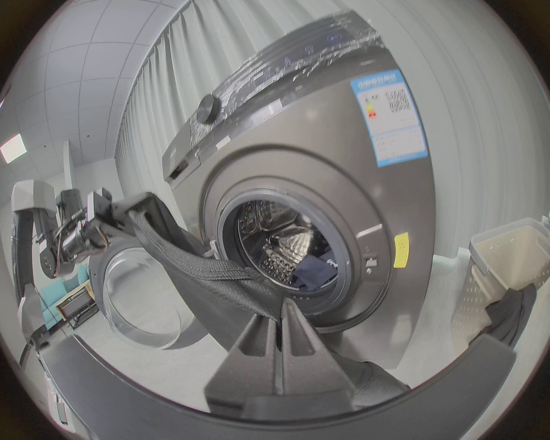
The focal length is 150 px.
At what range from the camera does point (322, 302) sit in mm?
297

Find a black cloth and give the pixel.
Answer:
(510, 312)

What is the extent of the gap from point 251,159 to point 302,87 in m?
0.137

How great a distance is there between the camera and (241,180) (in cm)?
27.5

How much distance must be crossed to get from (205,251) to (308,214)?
1.049 feet

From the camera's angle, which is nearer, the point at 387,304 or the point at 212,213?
the point at 387,304

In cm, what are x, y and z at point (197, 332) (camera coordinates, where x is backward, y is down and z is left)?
(-37.7, 36.4, 25.1)

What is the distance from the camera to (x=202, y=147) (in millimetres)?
273

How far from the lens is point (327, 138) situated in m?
0.170

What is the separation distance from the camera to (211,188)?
322 mm

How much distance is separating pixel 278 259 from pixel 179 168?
53.3 centimetres

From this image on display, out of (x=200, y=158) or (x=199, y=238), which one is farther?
(x=199, y=238)

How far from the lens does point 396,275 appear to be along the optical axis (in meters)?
0.185

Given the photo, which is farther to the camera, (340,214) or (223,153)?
(223,153)

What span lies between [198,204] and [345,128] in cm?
35.8

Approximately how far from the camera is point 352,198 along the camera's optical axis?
0.619 feet

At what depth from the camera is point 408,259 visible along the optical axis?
168mm

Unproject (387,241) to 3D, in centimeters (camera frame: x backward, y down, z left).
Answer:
(-18.0, 3.0, -16.0)
